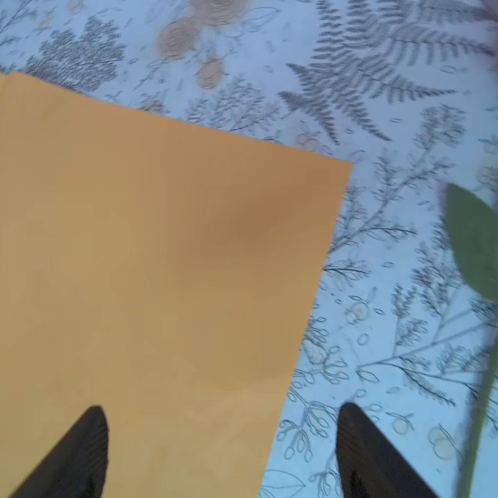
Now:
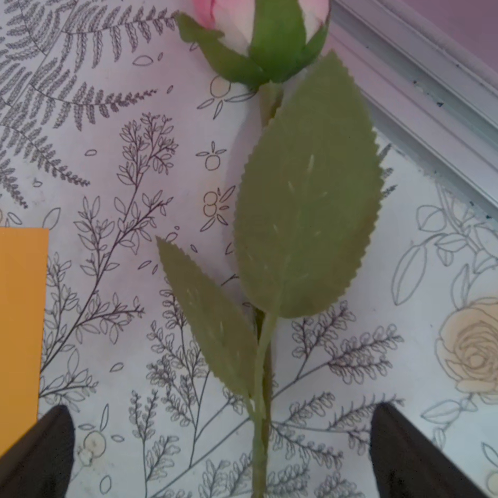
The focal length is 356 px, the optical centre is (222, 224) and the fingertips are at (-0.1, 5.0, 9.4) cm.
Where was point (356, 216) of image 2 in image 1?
out of view
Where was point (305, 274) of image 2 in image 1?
out of view
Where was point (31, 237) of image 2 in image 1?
[338, 165]
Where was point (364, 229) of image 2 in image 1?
out of view
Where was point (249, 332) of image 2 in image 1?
out of view
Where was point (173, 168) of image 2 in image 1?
[459, 144]
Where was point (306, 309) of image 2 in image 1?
out of view
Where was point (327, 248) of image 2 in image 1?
out of view
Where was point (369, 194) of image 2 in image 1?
out of view
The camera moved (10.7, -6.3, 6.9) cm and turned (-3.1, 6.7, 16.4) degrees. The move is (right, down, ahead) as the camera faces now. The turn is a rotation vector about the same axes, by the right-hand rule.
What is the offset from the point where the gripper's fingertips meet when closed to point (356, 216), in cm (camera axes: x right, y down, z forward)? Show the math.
Same point in image 1: out of view, so can't triangulate
Estimated depth ~ 10.0 cm
Right of the camera = (x - centre x) * depth / focal length = (356 - 222) * 10.0 / 356 = 3.8 cm
Down from the camera = (y - centre y) * depth / focal length = (216 - 224) * 10.0 / 356 = -0.2 cm
Offset = (right, down, depth) - fingertips = (3.8, -0.2, 10.0) - (-0.1, 5.0, 9.4) = (3.9, -5.2, 0.6) cm
Would closing now pinch that exact spot? no
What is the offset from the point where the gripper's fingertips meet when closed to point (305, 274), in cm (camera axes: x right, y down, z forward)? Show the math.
Same point in image 1: out of view, so can't triangulate
Estimated depth ~ 10.5 cm
Right of the camera = (x - centre x) * depth / focal length = (305 - 222) * 10.5 / 356 = 2.4 cm
Down from the camera = (y - centre y) * depth / focal length = (274 - 224) * 10.5 / 356 = 1.5 cm
Offset = (right, down, depth) - fingertips = (2.4, 1.5, 10.5) - (-0.1, 5.0, 9.4) = (2.5, -3.5, 1.1) cm
Would closing now pinch that exact spot? no
